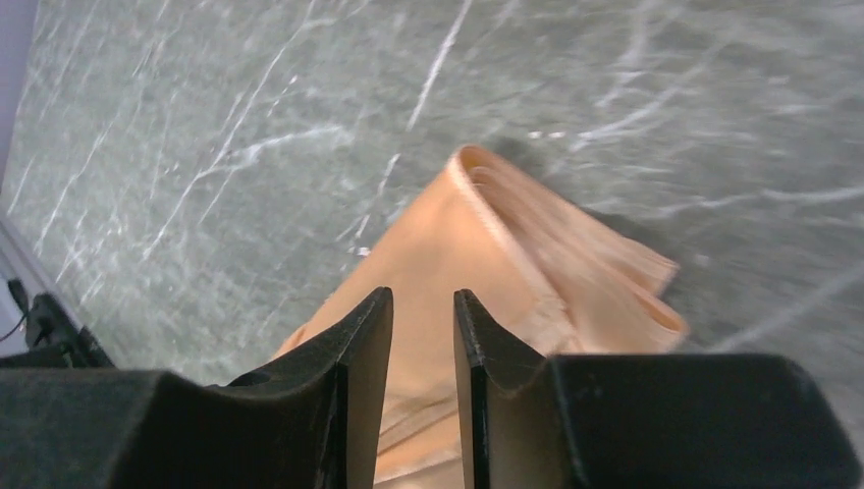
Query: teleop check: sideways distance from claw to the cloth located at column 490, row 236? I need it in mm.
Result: 30 mm to the right
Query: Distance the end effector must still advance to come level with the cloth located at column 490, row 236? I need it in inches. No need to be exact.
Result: 2 in
